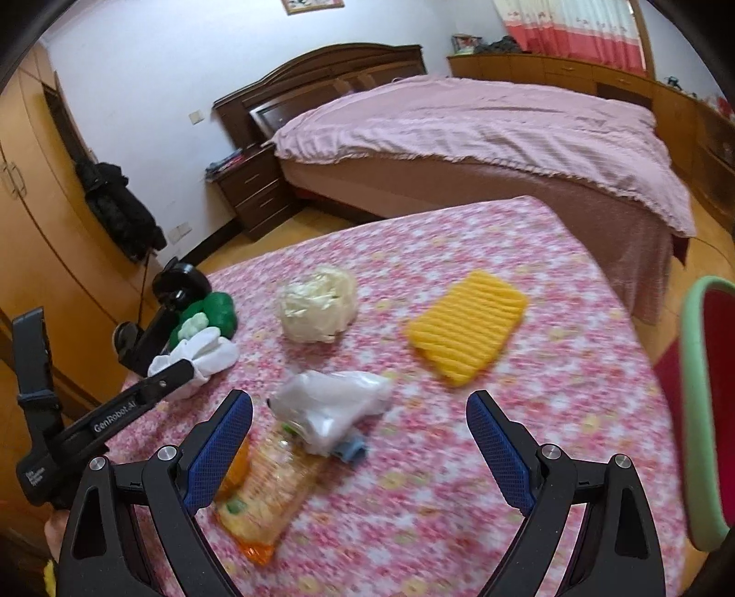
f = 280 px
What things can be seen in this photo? A bed, a nightstand, wardrobe, curtains, a table with a floral cloth, crumpled white items, a yellow textured pad, a packaged snack, a green object and gripper parts.
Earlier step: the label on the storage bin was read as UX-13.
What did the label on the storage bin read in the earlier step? The storage bin label read UX-13.
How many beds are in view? There is one bed in view.
What's the range from the camera to the spot at pixel (183, 245)? 67.7 inches
Does the white plastic bag near (335, 408) appear deeper in the image than the yellow sponge near (469, 330)? Answer yes or no. No
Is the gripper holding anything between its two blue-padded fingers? No, nothing is gripped between the fingers.
